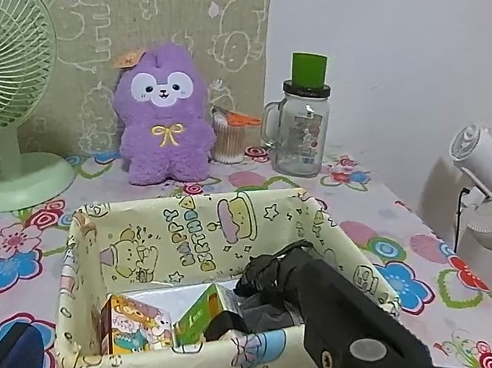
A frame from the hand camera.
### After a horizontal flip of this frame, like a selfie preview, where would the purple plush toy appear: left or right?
Right.

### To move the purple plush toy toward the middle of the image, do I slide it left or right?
Right.

